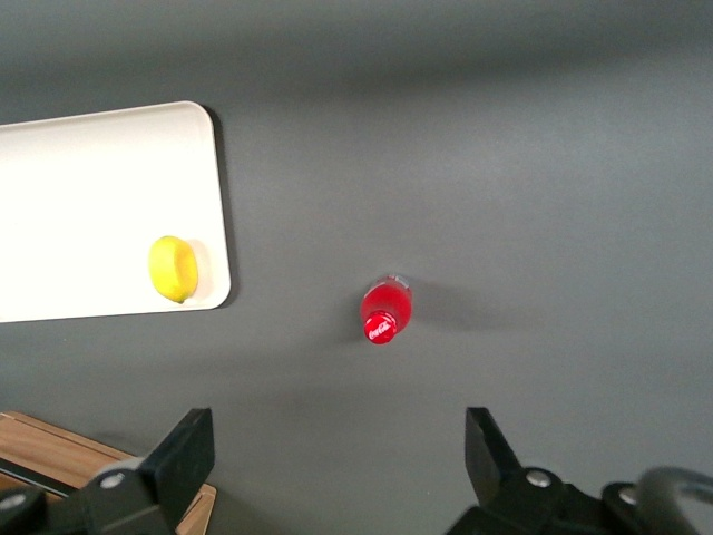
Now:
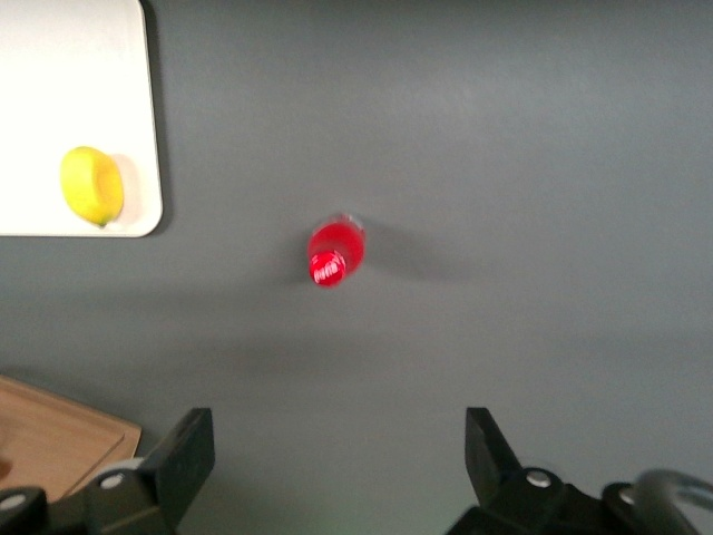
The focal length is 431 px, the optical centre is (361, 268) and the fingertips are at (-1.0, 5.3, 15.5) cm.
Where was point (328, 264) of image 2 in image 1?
[380, 323]
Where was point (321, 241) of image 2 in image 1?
[372, 302]
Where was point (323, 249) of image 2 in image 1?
[374, 309]
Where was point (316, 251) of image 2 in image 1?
[369, 312]
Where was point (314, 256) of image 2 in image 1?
[367, 317]
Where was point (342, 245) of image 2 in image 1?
[391, 305]
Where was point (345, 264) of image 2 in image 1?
[395, 322]
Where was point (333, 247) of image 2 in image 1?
[383, 307]
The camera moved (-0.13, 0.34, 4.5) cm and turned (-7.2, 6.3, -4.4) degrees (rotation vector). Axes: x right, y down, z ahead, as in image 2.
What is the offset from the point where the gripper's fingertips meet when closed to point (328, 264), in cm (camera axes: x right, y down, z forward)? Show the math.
In image 1: (380, 323)
Lens distortion: small
Corrected for the turn = (380, 323) rotated by (7.2, -6.3, 4.4) degrees = (330, 268)
Disparity in y = 268 - 264 = 4 px, too small to triangulate
Depth ≈ 36.1 cm
Right of the camera = (x - centre x) × depth / focal length = (328 - 361) × 36.1 / 431 = -2.8 cm
Down from the camera = (y - centre y) × depth / focal length = (264 - 268) × 36.1 / 431 = -0.3 cm
From the fingertips = (right, down, depth) - fingertips = (-2.8, -0.3, 36.1) - (-1.0, 5.3, 15.5) = (-1.8, -5.6, 20.6) cm
Between the fingers? no
